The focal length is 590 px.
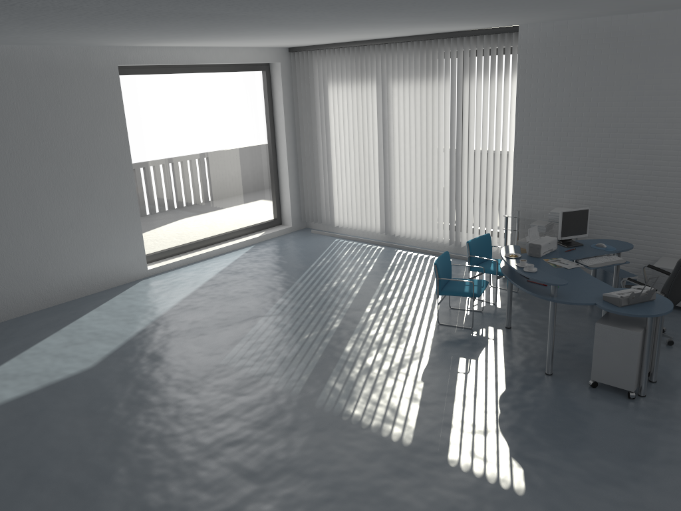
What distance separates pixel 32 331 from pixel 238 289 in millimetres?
2500

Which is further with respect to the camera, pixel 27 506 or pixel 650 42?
pixel 650 42

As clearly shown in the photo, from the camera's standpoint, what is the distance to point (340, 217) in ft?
33.8

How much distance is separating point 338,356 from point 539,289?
203 cm

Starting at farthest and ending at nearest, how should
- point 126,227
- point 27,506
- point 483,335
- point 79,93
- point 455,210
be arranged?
point 455,210 → point 126,227 → point 79,93 → point 483,335 → point 27,506

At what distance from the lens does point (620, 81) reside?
6824mm

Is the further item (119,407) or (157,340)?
(157,340)

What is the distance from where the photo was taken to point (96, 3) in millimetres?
3821

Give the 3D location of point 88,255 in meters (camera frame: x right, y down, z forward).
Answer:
(-3.39, 0.00, 7.92)

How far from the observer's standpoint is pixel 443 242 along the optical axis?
30.2 ft

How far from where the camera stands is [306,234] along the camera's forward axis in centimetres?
1061

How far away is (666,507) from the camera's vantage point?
12.1 ft

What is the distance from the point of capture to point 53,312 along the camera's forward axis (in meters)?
7.45

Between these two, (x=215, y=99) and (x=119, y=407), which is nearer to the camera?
(x=119, y=407)

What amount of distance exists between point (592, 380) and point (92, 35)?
19.3ft

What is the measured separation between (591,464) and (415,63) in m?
6.18

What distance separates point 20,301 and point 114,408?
308 cm

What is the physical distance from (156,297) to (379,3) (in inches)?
195

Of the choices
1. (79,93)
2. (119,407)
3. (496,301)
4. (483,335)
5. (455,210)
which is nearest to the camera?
(119,407)

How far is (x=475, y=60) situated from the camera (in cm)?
809

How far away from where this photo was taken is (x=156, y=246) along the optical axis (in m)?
9.08

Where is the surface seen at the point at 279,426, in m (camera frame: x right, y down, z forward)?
(-0.49, 1.38, 4.76)

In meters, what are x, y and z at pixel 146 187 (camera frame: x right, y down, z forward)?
(-2.89, -1.02, 8.80)
